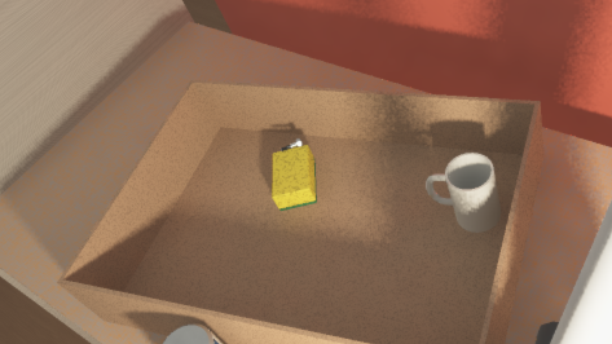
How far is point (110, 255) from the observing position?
1.046 m

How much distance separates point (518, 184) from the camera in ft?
2.680

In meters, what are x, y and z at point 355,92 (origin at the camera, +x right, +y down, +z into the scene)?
(0.078, -0.125, 1.022)

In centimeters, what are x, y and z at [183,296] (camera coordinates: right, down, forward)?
(-18.2, 18.8, 103.4)

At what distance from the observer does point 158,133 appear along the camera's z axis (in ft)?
3.635

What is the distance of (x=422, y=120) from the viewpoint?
1014mm

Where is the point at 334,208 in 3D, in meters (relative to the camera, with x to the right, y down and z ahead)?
(0.046, 0.058, 1.043)

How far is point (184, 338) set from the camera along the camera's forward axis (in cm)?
85.5

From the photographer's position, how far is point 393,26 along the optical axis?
1.221 metres

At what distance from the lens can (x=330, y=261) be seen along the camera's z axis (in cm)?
98.3

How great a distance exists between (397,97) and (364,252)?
0.787 feet

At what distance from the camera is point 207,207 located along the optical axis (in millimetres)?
1134

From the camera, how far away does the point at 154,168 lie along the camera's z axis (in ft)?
3.638
